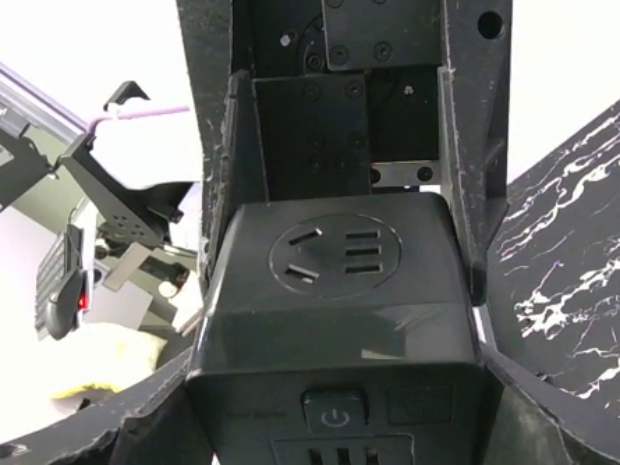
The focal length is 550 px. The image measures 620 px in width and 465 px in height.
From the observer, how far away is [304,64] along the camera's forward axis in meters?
0.20

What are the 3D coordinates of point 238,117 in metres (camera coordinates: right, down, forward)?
(-0.021, -0.034, 0.168)

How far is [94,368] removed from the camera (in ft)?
7.49

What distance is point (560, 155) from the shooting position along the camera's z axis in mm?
673

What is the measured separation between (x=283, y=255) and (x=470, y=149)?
58 millimetres

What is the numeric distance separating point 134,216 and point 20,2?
0.42 m

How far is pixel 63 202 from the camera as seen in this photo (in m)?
2.77

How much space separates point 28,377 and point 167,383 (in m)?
2.45

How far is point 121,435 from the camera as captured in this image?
82 millimetres

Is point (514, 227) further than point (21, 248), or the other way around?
point (21, 248)

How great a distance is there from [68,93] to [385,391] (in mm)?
807

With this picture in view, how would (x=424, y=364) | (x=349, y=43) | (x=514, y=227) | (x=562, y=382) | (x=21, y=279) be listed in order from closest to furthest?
(x=424, y=364) → (x=349, y=43) → (x=562, y=382) → (x=514, y=227) → (x=21, y=279)

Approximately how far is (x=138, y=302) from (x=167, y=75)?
2.28m

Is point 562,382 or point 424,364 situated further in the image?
point 562,382

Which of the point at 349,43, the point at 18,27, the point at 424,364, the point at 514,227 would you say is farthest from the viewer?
the point at 18,27

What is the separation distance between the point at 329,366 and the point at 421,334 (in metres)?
0.02

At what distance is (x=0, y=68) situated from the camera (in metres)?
0.77

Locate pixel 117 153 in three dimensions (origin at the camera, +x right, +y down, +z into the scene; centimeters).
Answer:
(-15.1, -6.1, 44.5)

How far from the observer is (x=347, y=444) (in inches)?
4.44

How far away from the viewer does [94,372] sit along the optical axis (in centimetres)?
226.9

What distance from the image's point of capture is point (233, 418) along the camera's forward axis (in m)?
0.11

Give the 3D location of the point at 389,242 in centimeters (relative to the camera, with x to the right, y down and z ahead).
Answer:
(1.9, 0.3, 12.6)
